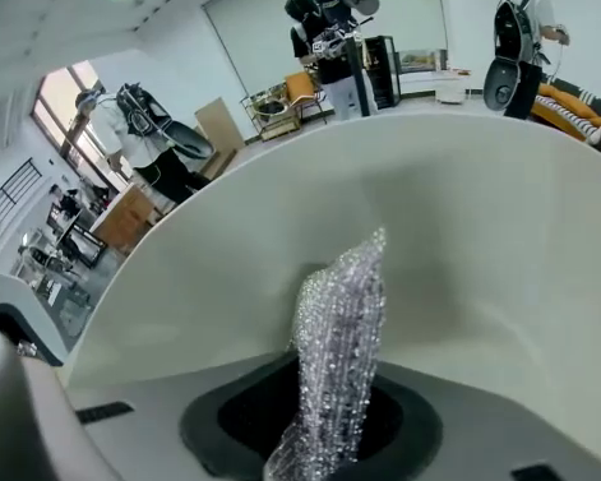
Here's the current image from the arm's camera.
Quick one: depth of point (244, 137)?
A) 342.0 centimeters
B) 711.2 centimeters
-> A)
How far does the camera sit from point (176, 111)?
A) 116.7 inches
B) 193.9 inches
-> A)
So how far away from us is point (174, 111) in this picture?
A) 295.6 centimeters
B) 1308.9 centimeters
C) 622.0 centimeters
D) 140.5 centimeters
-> A)
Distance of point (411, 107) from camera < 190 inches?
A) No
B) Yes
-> B)
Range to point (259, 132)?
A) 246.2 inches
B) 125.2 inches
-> B)
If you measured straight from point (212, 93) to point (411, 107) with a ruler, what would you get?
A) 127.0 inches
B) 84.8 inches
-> A)
